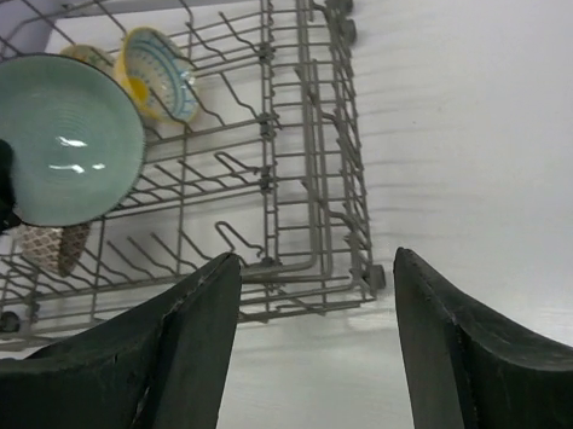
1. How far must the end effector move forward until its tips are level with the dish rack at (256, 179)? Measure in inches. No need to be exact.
Roughly 12 in.
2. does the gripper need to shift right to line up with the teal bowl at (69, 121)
No.
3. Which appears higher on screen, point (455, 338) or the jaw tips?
The jaw tips.
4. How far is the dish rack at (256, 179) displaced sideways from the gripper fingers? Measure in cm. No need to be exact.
8 cm to the left.
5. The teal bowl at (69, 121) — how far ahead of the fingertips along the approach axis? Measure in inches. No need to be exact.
Roughly 7 in.
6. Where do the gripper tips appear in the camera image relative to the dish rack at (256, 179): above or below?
Below.
